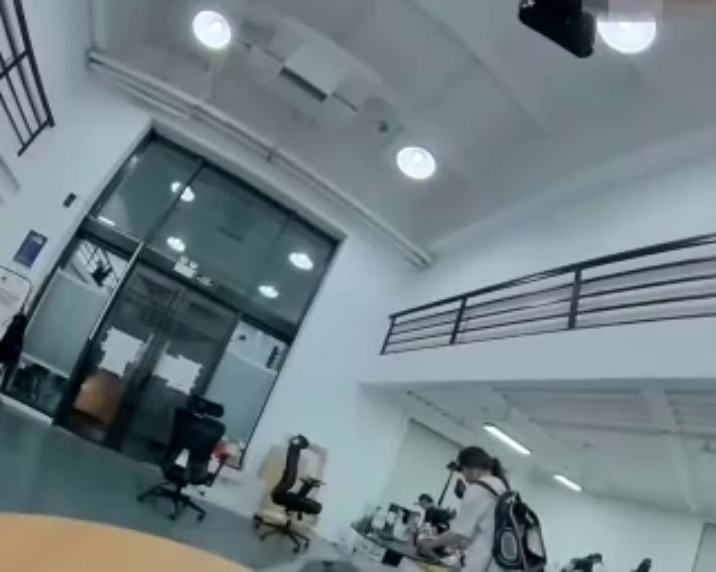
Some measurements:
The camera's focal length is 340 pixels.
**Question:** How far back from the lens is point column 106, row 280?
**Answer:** 12.7 feet.

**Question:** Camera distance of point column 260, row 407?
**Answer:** The depth is 14.5 feet.

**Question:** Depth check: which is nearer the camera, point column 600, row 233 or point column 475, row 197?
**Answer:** Should be point column 600, row 233.

